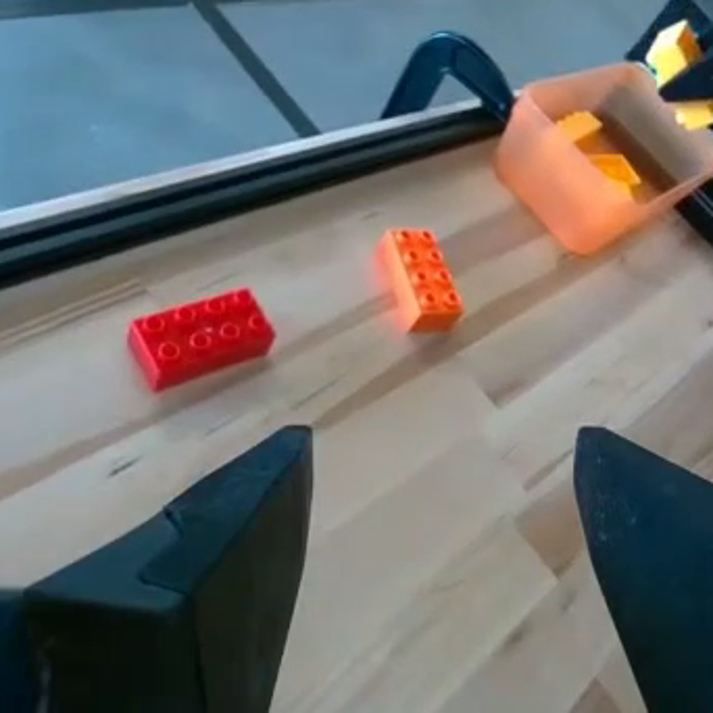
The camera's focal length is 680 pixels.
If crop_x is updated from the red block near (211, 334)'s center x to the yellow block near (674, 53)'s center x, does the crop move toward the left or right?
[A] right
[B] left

[A]

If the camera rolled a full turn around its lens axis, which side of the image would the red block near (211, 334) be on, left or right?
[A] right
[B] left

[B]

